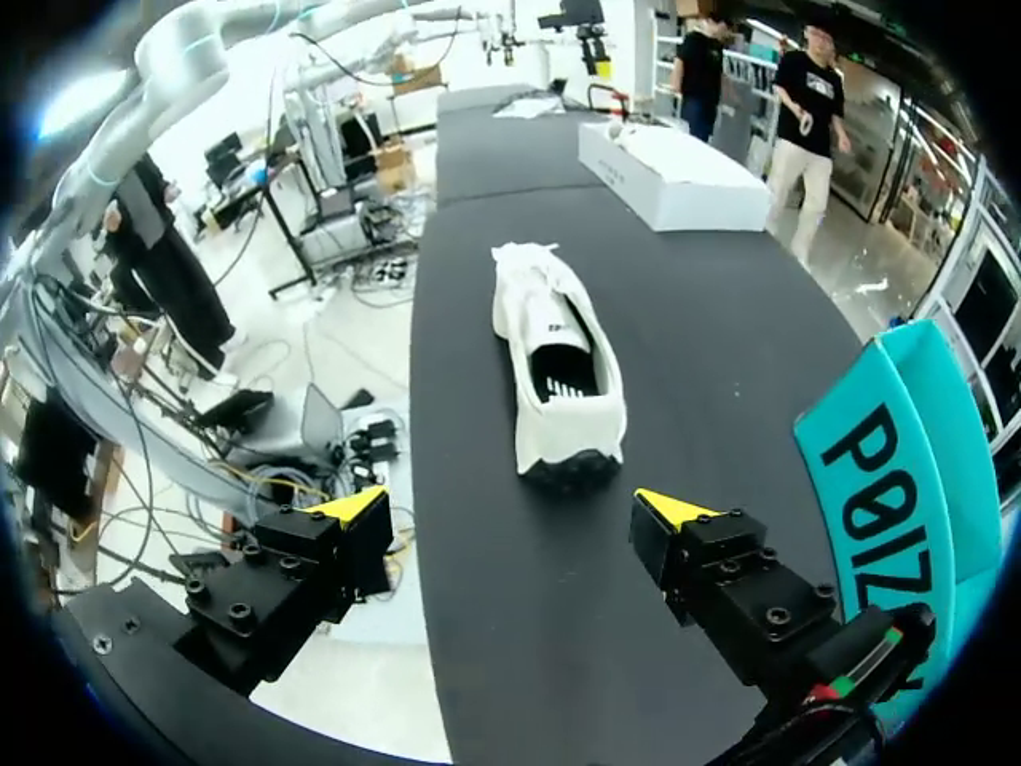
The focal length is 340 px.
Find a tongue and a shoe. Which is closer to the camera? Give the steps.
Tongue: at (551, 326), depth ~ 28.1 cm
Shoe: at (571, 414), depth ~ 21.3 cm
Comparison: 21.3 < 28.1
Answer: shoe
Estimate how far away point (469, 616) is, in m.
0.223
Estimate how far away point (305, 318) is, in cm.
162.5
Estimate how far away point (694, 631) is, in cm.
19.1
